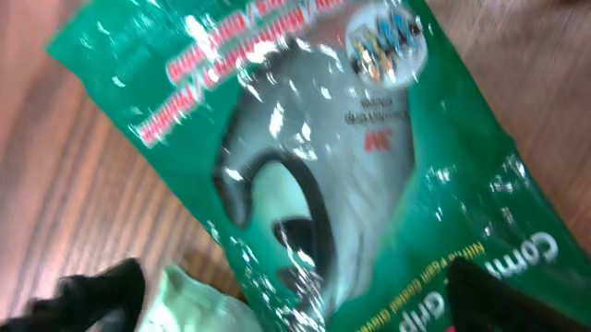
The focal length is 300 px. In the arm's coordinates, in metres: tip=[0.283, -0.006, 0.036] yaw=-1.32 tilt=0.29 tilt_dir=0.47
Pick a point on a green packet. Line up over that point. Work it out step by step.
Green packet: pixel (305, 166)
Where the gripper would land: (298, 238)
Gap right in the image ≈ 0.002 m
Gap up in the image ≈ 0.029 m
Image right, in the arm's axes = (cos(yaw), sin(yaw)) = (cos(-1.32), sin(-1.32)) = (0.248, -0.969)
Image up, in the arm's axes = (-sin(yaw), cos(yaw)) = (0.969, 0.248)
Move = gap right * image right + gap up * image up = 0.002 * (0.248, -0.969) + 0.029 * (0.969, 0.248) = (0.029, 0.005) m
Target = tip + move = (0.283, -0.006) + (0.029, 0.005) = (0.312, -0.001) m
Distance to move = sqrt(0.029^2 + 0.005^2) = 0.029 m
Lined up before moving (within 0.02 m)? 0.029 >= 0.02, so no
